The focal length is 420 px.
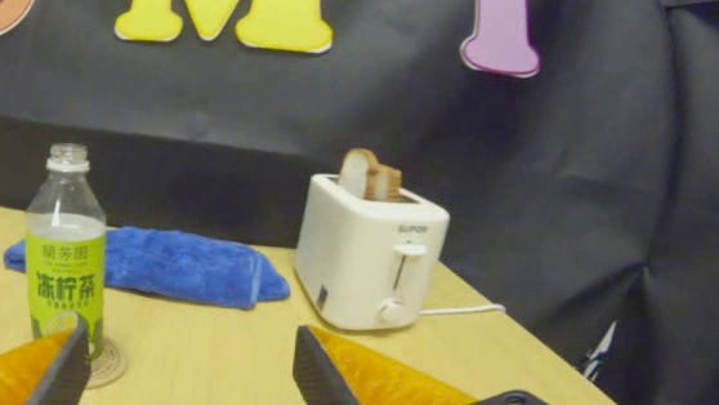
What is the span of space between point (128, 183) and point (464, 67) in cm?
59.5

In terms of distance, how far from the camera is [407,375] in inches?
4.86

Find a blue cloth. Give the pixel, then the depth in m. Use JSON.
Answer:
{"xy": [157, 265], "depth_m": 0.464}

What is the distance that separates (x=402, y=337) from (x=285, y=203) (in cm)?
31.1

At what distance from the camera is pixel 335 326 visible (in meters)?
0.477

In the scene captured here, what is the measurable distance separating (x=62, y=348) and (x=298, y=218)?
56.5 cm

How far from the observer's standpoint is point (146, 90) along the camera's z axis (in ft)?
1.866

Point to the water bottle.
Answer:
(66,258)

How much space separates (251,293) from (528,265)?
1.698ft

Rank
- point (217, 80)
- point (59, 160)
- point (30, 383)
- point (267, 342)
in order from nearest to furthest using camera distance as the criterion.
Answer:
point (30, 383) → point (59, 160) → point (267, 342) → point (217, 80)

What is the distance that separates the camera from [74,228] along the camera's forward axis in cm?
22.8

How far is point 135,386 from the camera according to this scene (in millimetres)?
281

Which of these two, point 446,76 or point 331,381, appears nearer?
point 331,381

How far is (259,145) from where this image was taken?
24.25 inches

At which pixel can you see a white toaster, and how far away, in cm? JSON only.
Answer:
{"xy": [366, 252], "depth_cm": 43.9}

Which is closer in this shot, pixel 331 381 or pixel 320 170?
pixel 331 381

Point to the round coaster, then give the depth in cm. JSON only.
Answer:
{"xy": [108, 365], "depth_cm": 28.7}

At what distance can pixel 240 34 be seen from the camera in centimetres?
57.6

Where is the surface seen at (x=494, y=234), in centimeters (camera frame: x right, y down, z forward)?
(24.8, 6.8, 71.6)

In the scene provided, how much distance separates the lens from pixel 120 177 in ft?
1.950

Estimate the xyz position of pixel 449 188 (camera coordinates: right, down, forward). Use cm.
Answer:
(15.4, -2.1, 69.1)
